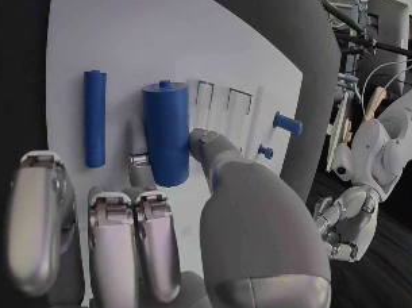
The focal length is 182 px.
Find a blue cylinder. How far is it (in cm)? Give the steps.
Position in the image: (165, 131)
Endpoints: (145, 134), (188, 134)
Size in the image = 188 − 145 = 43 px
True size ≈ 3.1 cm
Depth = focal length × true size / size in the image = 182 × 3.1 / 43 = 13.1 cm
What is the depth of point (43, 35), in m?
0.083
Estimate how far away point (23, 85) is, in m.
0.085
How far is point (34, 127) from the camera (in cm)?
9.7
